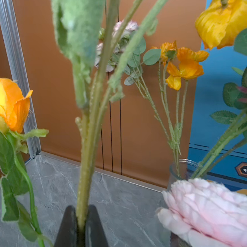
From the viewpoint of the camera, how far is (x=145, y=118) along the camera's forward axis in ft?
2.029

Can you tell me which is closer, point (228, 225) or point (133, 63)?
point (228, 225)

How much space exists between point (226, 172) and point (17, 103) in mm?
595

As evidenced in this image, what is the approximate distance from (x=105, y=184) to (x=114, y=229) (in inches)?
6.08

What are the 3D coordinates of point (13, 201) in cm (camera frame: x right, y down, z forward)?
(-8.9, 6.0, 14.5)

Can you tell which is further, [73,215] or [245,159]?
[245,159]

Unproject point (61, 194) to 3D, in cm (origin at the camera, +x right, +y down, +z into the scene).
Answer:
(-20.9, 21.9, 61.9)

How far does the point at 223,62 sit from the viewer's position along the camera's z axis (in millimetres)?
499

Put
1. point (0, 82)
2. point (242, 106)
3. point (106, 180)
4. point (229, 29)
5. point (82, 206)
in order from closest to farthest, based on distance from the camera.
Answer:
point (82, 206) < point (0, 82) < point (229, 29) < point (242, 106) < point (106, 180)

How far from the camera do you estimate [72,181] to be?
0.671m

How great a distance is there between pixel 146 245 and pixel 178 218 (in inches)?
15.97

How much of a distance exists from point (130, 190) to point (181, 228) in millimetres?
514

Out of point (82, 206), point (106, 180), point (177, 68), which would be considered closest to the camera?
point (82, 206)

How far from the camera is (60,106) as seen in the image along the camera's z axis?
2.318ft

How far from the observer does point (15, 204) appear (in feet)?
0.474

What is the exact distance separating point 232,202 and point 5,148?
7.07 inches

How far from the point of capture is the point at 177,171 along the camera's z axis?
0.429 meters

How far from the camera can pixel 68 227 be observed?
7.8cm

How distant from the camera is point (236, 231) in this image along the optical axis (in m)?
0.144

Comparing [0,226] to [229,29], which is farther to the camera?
[0,226]

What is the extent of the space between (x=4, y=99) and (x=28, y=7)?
1.871ft

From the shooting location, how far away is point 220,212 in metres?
0.147

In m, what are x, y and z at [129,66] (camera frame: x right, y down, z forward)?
(0.009, -0.129, 0.466)
